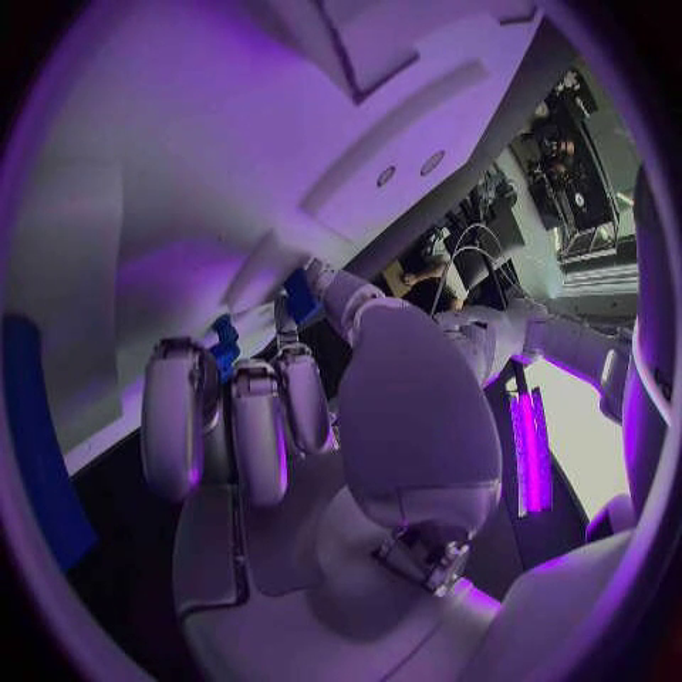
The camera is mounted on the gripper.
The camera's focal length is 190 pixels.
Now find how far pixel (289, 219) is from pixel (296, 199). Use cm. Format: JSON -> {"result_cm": 1.1}
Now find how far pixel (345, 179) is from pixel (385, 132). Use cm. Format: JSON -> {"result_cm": 2.5}
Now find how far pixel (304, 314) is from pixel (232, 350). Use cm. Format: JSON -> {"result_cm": 5.4}
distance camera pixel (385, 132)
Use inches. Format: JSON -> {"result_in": 2.5}
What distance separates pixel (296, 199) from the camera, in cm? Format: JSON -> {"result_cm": 7.3}
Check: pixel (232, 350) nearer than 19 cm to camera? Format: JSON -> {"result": true}
